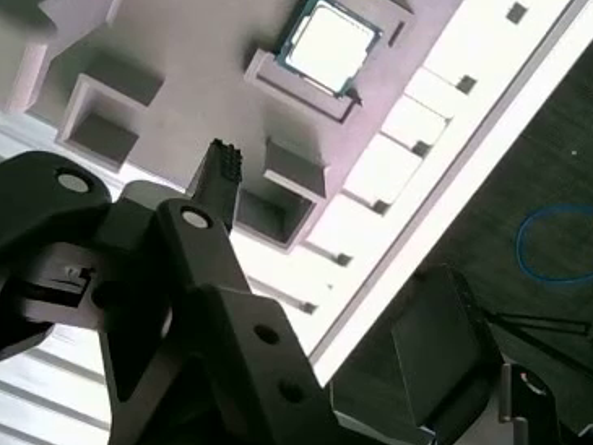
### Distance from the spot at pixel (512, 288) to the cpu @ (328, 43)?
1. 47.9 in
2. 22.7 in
1.

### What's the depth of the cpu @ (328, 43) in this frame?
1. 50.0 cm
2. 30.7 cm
2.

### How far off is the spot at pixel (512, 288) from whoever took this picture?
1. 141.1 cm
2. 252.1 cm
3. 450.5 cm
1.

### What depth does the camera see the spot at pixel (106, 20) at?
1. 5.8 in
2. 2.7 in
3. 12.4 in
3.

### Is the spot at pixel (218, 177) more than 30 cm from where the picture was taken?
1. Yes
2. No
2.

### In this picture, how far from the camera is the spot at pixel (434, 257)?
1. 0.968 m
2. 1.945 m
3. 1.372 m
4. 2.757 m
3.

